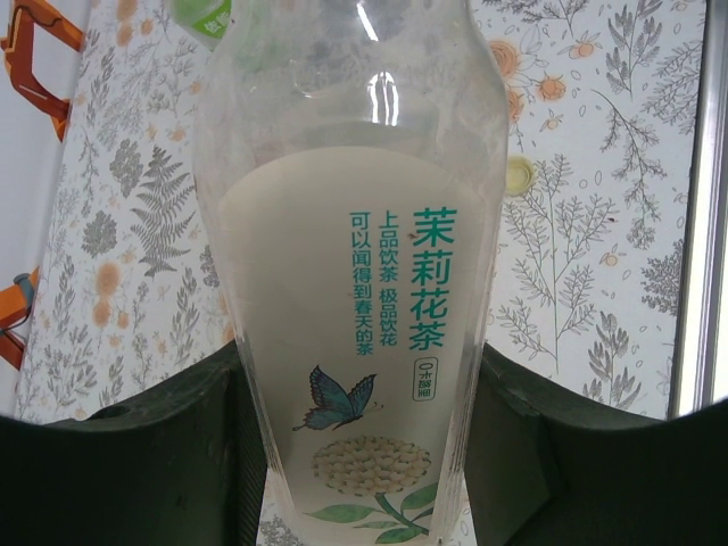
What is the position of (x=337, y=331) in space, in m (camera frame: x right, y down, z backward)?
(-0.004, 0.011, -0.081)

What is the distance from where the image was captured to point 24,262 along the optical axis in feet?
1.988

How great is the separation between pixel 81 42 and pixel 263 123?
74.8 centimetres

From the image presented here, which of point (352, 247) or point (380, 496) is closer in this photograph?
point (352, 247)

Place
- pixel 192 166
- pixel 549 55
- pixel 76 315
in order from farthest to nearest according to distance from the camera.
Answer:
1. pixel 76 315
2. pixel 192 166
3. pixel 549 55

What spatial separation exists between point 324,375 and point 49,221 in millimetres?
673

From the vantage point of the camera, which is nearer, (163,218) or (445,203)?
(445,203)

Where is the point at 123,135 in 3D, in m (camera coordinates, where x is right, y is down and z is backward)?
(-0.297, -0.173, -0.555)

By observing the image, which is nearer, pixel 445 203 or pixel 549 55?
pixel 445 203

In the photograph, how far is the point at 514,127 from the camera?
1.207 feet

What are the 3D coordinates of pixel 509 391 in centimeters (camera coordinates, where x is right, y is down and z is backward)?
(2.9, 2.3, -8.7)

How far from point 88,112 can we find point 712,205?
691 mm

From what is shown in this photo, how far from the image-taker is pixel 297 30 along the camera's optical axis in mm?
68

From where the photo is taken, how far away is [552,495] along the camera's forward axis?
67mm

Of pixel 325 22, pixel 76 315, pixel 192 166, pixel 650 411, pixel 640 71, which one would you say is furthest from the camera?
pixel 76 315

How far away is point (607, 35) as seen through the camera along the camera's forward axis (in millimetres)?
348

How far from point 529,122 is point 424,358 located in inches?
13.25

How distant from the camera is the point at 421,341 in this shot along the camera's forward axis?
3.28 inches

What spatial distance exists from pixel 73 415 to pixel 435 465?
57.3 cm

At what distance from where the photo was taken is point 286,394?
9.3cm

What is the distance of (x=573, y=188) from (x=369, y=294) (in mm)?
323

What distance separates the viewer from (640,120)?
33.2 cm

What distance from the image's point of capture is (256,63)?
7.3 centimetres
